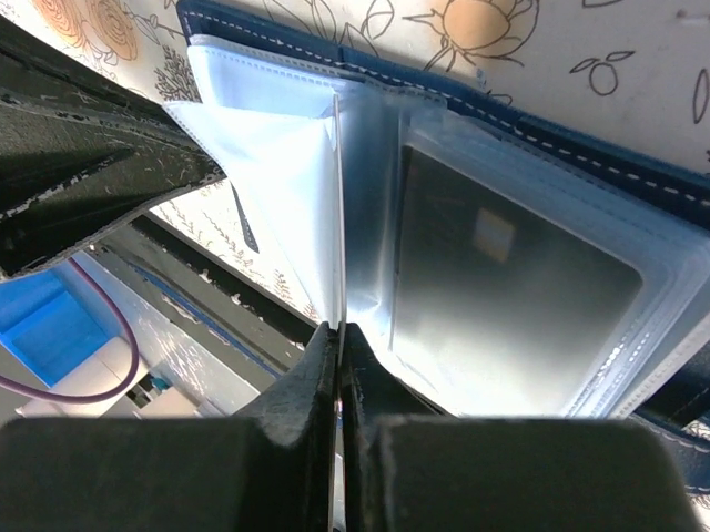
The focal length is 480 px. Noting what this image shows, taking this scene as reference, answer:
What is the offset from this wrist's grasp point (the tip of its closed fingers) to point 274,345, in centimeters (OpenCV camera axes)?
(-4.3, 2.7, 13.2)

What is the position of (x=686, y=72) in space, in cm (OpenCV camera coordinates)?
(5.1, -3.0, 7.5)

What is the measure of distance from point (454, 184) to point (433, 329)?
5.5 centimetres

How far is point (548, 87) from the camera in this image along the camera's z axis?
0.090 metres

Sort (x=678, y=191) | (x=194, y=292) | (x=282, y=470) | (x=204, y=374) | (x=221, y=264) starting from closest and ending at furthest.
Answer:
(x=282, y=470) < (x=678, y=191) < (x=221, y=264) < (x=194, y=292) < (x=204, y=374)

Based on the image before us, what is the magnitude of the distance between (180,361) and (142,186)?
1.295 ft

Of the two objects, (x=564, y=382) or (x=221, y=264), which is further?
(x=221, y=264)

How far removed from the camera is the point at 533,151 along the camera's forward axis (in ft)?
0.325

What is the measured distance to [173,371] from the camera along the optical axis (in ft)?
1.943

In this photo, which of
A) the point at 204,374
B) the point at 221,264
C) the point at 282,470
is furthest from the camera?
the point at 204,374

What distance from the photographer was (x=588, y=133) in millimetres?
91

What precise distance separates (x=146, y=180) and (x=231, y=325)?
0.564ft

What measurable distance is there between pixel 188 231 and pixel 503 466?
0.808 ft

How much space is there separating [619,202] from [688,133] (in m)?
0.015

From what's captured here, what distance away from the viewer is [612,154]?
89mm

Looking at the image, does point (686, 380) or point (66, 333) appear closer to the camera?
point (686, 380)

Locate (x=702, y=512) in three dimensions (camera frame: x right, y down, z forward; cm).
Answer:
(10.1, 7.1, 13.9)

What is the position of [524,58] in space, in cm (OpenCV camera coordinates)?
(3.1, -3.8, 8.9)

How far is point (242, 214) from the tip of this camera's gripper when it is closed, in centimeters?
7.8

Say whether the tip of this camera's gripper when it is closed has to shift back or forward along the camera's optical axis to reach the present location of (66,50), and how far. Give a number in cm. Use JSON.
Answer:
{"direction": "forward", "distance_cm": 5.8}

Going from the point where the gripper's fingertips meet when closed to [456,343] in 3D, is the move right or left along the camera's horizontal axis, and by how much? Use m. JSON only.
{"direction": "right", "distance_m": 0.035}

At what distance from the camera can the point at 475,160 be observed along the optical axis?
0.102m

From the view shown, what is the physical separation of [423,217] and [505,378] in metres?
0.053

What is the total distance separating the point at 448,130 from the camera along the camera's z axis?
0.345 ft

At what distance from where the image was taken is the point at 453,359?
0.494 ft

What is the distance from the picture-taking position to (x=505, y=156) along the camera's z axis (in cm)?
10.0

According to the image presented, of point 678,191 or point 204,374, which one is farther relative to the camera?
point 204,374
